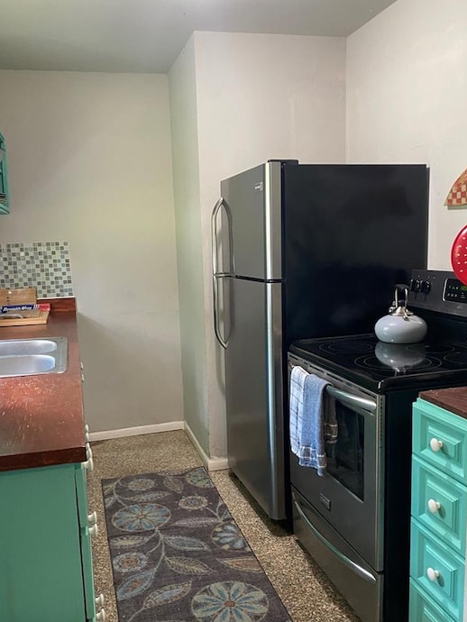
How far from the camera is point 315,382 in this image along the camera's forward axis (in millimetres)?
2152

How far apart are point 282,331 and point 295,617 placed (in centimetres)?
113

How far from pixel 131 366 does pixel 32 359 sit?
1.35 meters

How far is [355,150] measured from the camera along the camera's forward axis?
3280 millimetres

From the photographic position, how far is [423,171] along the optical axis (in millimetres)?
2653

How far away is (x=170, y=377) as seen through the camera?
4.07 metres

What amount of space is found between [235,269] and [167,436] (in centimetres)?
156

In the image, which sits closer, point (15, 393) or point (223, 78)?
point (15, 393)

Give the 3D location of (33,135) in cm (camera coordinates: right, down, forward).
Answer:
(-124, -109, 366)

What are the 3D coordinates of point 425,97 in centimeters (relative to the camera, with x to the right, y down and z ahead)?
(84, -93, 262)

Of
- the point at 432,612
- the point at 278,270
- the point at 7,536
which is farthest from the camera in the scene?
the point at 278,270

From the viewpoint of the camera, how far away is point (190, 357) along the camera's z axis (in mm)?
3761

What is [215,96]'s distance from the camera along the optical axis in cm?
319

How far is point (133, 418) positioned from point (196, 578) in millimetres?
1843

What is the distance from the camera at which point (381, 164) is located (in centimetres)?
278

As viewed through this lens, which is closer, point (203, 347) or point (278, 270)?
point (278, 270)

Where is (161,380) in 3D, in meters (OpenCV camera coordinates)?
(-0.50, 0.49, 4.05)

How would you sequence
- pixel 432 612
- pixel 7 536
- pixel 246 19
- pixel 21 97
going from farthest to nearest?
pixel 21 97
pixel 246 19
pixel 432 612
pixel 7 536

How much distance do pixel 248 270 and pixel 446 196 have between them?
0.92m

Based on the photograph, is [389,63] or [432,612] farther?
[389,63]

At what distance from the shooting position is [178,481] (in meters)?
3.23

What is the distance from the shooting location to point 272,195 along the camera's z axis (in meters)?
2.50

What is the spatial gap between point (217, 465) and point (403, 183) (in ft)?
6.11
